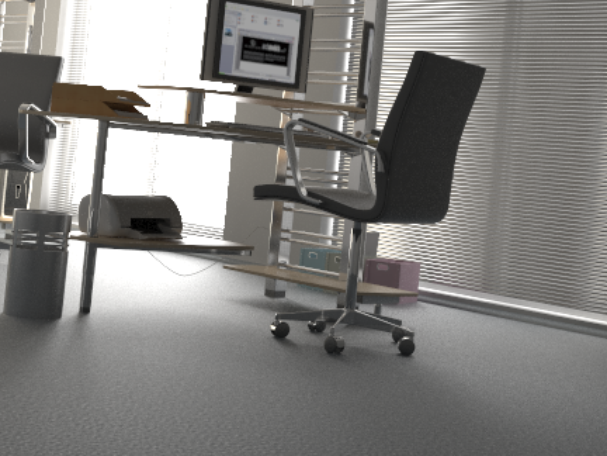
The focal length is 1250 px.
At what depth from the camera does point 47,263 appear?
173 inches

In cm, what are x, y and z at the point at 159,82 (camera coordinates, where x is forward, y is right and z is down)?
(797, -93, -94)

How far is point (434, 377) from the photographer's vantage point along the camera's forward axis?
3.99 meters

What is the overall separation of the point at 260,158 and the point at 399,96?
119 inches

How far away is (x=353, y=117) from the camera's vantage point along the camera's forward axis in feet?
17.8

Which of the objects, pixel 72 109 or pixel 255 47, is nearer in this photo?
pixel 72 109

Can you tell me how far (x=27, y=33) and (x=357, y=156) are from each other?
2872 millimetres

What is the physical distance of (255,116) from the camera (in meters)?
7.20

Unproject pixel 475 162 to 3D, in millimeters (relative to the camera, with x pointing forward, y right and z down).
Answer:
(6124, 846, -323)

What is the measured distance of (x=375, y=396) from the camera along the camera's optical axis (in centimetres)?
358

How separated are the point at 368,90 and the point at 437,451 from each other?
2.67 m

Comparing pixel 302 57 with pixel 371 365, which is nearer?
pixel 371 365

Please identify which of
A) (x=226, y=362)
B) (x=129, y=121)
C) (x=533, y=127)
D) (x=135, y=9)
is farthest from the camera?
(x=135, y=9)

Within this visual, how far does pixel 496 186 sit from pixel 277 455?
348cm

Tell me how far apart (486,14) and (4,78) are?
8.05 feet

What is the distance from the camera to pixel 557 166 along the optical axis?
228 inches

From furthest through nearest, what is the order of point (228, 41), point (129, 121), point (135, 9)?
point (135, 9)
point (228, 41)
point (129, 121)

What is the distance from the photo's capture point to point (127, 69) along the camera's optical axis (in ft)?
27.0

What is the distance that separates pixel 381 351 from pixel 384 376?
0.53m

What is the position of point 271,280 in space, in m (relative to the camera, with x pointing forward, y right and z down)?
(5.79, -0.15, 0.24)

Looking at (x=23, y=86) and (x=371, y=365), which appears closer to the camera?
(x=371, y=365)

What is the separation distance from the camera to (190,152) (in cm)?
791

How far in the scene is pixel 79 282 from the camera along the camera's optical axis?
5625mm
